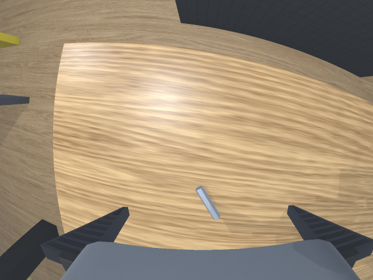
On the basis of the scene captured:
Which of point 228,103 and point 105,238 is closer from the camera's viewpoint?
point 105,238

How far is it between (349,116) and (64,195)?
367 millimetres

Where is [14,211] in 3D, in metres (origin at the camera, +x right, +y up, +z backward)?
(-1.674, -0.663, -1.238)

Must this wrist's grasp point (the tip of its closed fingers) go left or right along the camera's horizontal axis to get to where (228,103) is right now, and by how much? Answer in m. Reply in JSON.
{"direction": "right", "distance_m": 0.027}

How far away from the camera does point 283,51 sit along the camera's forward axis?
860 mm

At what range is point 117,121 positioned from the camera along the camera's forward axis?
7.32 inches

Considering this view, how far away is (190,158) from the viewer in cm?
18.7

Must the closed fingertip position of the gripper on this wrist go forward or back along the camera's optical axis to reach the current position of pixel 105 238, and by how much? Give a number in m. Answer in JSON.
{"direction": "back", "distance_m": 0.029}

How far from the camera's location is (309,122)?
0.171 metres

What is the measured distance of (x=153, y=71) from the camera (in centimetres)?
17.4

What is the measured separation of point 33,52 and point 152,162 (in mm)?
1449

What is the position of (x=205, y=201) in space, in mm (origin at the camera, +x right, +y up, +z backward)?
(19, -62, -187)

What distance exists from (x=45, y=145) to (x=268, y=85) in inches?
54.46

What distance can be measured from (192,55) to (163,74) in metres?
0.033

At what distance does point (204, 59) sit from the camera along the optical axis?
169 mm

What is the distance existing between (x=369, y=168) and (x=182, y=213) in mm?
258

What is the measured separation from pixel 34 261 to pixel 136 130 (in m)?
1.502

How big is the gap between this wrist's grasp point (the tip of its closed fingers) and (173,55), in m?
0.141

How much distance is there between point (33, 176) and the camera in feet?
3.695

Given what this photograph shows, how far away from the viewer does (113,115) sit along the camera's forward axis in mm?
185

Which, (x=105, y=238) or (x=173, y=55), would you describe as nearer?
(x=105, y=238)

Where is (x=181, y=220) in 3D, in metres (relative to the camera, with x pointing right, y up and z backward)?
(-0.007, -0.090, -0.202)

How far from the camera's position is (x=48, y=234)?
3.532ft
